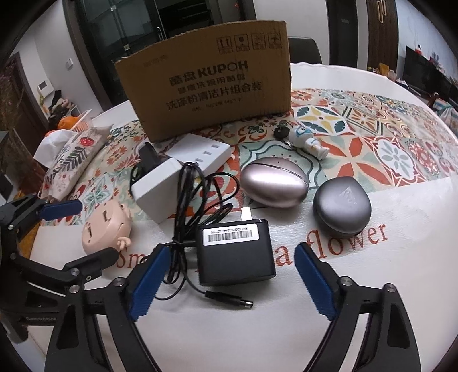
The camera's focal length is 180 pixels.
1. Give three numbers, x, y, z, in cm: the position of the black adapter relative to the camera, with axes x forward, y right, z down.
11.1, 0.2, 3.6
